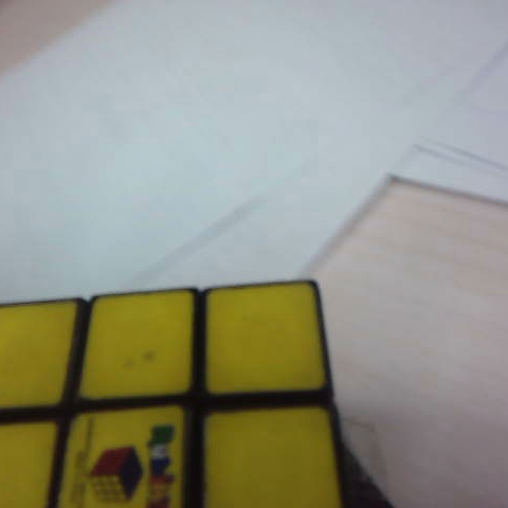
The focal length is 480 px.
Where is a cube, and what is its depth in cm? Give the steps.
Pixel: (265, 339)
Edges: (205, 340), (323, 335)
Size in the image = √((323 - 205)² + (340 - 335)²) = 118 px
Actual size ≈ 1.7 cm
Depth = focal length × actual size / size in the image = 480 × 1.7 / 118 = 6.9 cm
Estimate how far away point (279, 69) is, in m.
0.212
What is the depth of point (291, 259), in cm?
15.7
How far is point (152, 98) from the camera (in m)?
0.236
